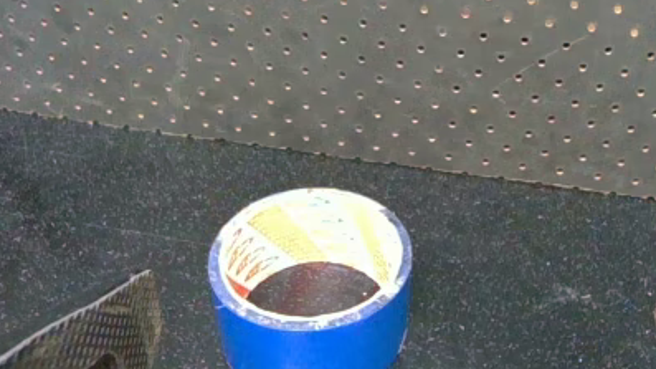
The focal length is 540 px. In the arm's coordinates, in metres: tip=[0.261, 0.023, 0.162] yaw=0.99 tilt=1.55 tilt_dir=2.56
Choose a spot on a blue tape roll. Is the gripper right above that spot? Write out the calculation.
Blue tape roll: pixel (301, 358)
Going straight down, the gripper lands: below the picture
Offset right in the picture ~ -0.038 m
Offset up in the picture ~ 0.066 m
Picture right, in the arm's axes = (cos(yaw), sin(yaw)) = (cos(0.99), sin(0.99)) = (0.549, 0.836)
Picture up, in the arm's axes = (-sin(yaw), cos(yaw)) = (-0.836, 0.549)
Move = offset right * picture right + offset up * picture up = -0.038 * (0.549, 0.836) + 0.066 * (-0.836, 0.549) = (-0.076, 0.004) m
Target = tip + move = (0.261, 0.023) + (-0.076, 0.004) = (0.185, 0.027) m
Distance to move = sqrt((-0.076)**2 + 0.004**2) = 0.076 m
Lined up (within 0.02 m)? 0.076 >= 0.02, so no
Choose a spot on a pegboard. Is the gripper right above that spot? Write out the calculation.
Pegboard: pixel (605, 4)
Going straight down, the gripper lands: below the picture
Offset right in the picture ~ 0.113 m
Offset up in the picture ~ 0.243 m
Picture right, in the arm's axes = (cos(yaw), sin(yaw)) = (cos(0.99), sin(0.99)) = (0.549, 0.836)
Picture up, in the arm's axes = (-sin(yaw), cos(yaw)) = (-0.836, 0.549)
Move = offset right * picture right + offset up * picture up = 0.113 * (0.549, 0.836) + 0.243 * (-0.836, 0.549) = (-0.141, 0.228) m
Target = tip + move = (0.261, 0.023) + (-0.141, 0.228) = (0.120, 0.251) m
Distance to move = sqrt((-0.141)**2 + 0.228**2) = 0.268 m
Lined up (within 0.02 m)? 0.268 >= 0.02, so no
